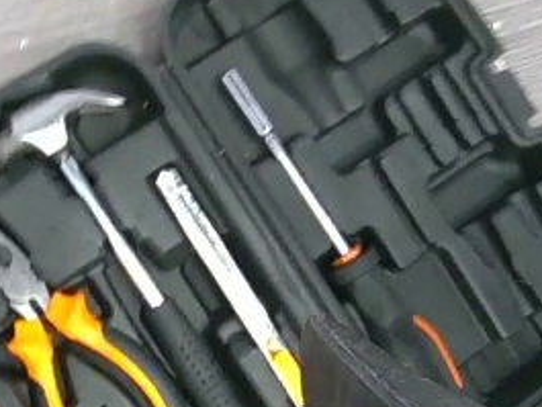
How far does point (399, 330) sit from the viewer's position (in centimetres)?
37.6

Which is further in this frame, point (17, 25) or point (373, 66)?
point (373, 66)

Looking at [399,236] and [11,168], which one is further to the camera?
[399,236]

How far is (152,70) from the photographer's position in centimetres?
35.5

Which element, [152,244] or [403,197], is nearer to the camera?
[152,244]

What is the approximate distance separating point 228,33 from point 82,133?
0.089 meters

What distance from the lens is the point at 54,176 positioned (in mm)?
345

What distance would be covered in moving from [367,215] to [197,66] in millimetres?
106

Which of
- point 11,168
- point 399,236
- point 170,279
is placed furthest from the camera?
point 399,236

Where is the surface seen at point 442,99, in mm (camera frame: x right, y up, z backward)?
(81, 50, -409)

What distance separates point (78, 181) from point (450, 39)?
0.652ft

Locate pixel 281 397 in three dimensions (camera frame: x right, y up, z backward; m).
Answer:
(0.004, -0.086, -0.360)

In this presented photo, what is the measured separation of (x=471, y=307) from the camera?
404 millimetres

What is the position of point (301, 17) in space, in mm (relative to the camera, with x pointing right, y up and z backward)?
(13, 90, -400)

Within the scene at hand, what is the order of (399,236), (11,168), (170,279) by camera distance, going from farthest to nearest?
1. (399,236)
2. (170,279)
3. (11,168)

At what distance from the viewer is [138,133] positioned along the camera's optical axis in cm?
35.4

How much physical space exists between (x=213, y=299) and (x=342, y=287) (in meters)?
0.060

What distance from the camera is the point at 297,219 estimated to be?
14.85 inches

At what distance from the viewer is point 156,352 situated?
36.0 centimetres

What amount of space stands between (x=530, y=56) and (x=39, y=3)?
10.27 inches

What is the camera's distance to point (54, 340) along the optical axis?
33.6cm

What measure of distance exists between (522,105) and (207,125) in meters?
0.156

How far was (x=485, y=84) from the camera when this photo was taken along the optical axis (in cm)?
41.1
